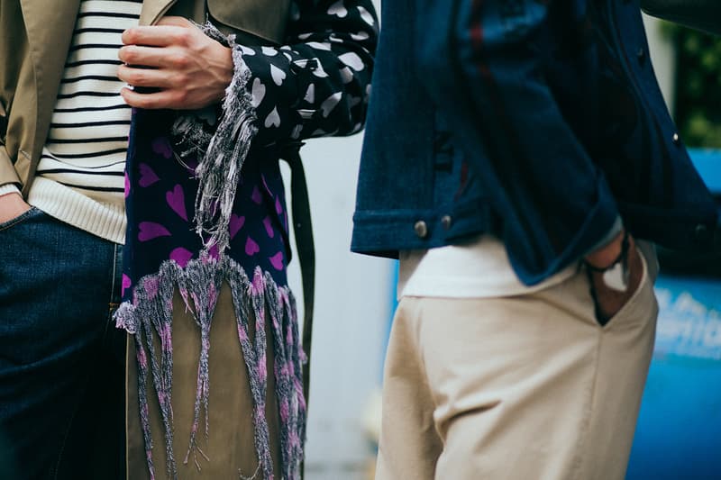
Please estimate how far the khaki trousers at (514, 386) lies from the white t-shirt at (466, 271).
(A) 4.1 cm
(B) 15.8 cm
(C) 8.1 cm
(B) 15.8 cm
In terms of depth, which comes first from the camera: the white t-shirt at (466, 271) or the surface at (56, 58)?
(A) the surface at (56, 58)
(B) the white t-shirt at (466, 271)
(B) the white t-shirt at (466, 271)
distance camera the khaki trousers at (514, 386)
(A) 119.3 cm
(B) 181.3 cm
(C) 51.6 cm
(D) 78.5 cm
(B) 181.3 cm
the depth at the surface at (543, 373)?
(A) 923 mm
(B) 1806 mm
(B) 1806 mm
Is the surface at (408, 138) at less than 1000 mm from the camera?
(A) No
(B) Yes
(A) No
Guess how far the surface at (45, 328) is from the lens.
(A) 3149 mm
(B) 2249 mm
(B) 2249 mm
